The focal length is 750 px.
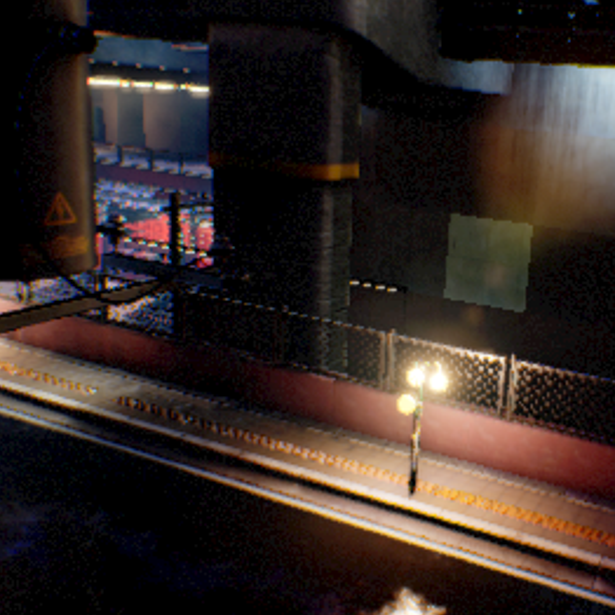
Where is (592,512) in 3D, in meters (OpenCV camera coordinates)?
(4.92, 3.55, 12.20)

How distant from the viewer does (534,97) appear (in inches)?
893

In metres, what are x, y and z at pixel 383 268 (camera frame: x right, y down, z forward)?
(2.96, -1.42, 27.25)

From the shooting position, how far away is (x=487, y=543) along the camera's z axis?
11836 mm

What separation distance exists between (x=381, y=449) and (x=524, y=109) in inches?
528

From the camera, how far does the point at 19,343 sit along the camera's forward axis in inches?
816

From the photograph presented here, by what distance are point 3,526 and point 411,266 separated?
16.6 metres

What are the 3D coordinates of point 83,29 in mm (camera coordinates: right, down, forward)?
(-992, -1315, 3872)

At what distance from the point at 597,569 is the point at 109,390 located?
1116 centimetres

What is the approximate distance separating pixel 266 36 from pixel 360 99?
7.70 feet

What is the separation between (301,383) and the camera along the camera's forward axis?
16.0 meters

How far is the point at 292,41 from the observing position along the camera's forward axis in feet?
53.3

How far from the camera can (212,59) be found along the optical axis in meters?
17.6

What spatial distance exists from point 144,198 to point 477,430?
97.9 ft

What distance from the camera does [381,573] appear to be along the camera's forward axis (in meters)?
11.3

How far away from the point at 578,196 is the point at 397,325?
27.1 ft

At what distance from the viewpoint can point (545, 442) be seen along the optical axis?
13.0m

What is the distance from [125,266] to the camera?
560cm
